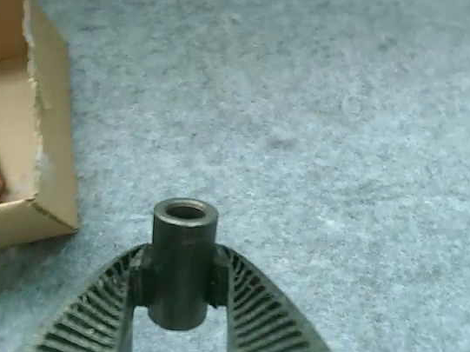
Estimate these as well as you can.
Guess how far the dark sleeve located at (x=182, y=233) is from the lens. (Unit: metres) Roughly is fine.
0.11 m, roughly.
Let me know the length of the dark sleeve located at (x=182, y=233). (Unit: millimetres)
I'd say 39 mm.
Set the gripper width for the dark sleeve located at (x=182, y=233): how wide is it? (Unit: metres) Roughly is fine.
Just about 0.02 m.
